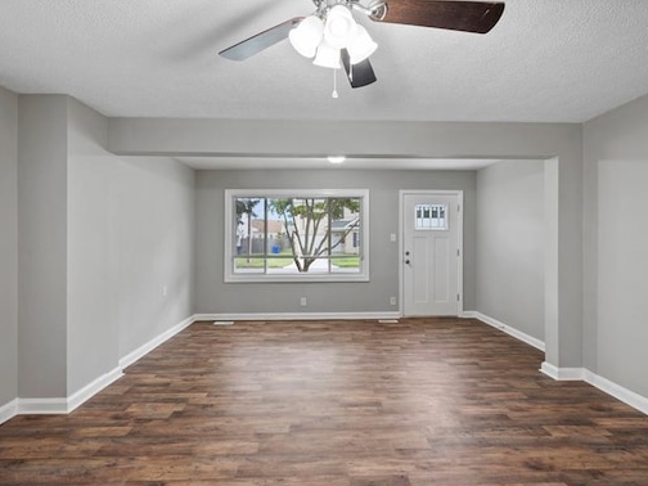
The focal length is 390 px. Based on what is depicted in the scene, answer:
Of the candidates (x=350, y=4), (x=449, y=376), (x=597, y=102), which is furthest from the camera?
(x=449, y=376)

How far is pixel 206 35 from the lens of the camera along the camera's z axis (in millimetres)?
2046

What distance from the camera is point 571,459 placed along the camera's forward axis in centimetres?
233

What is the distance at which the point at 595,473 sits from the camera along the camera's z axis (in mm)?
2202

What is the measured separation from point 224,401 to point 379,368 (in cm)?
153

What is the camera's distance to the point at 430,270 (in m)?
6.30

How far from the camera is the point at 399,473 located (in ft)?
7.19

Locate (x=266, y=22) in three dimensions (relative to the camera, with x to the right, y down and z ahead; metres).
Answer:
(-0.28, -1.08, 1.92)

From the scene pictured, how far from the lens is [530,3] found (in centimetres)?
175

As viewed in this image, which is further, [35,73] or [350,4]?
[35,73]

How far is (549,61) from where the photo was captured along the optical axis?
7.62 ft

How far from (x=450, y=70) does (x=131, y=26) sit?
1.83 meters

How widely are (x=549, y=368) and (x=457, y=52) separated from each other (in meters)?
3.00

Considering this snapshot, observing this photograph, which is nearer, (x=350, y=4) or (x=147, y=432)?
(x=350, y=4)

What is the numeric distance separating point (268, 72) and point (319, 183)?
145 inches

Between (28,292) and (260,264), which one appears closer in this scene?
(28,292)

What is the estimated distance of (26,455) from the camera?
7.80ft

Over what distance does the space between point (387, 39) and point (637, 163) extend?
2303mm

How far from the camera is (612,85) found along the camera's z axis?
2.71m

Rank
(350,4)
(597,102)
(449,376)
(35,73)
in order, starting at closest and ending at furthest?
(350,4), (35,73), (597,102), (449,376)

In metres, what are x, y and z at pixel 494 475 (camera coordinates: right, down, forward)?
(0.94, 1.27, 2.19)

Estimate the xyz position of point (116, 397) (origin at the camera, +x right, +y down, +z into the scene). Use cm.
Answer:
(-169, 126, 322)

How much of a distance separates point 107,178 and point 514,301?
192 inches
